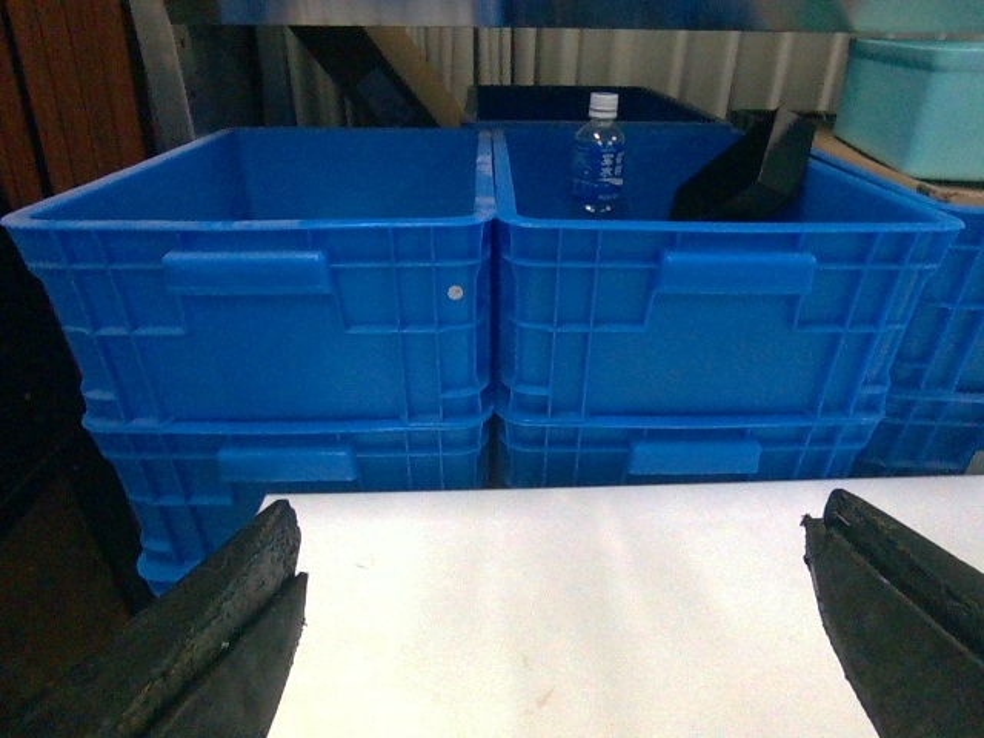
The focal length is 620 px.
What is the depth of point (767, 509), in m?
0.47
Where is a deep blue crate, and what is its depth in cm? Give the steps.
Position in the image: (257, 272)
Endpoints: (36, 275), (488, 275)
Size in pixels = 488 - 36 = 452 px
Actual size ≈ 29.3 cm
Distance = focal length * actual size / size in pixels = 620 * 29.3 / 452 = 40.2 cm
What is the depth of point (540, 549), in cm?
43.7
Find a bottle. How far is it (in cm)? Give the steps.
Position in the image: (600, 142)
Endpoints: (573, 151), (623, 154)
Size in pixels = sqrt((623 - 573)^2 + (154 - 151)^2) = 50 px
Actual size ≈ 5.4 cm
Distance = focal length * actual size / size in pixels = 620 * 5.4 / 50 = 67.0 cm
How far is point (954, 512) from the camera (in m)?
0.47
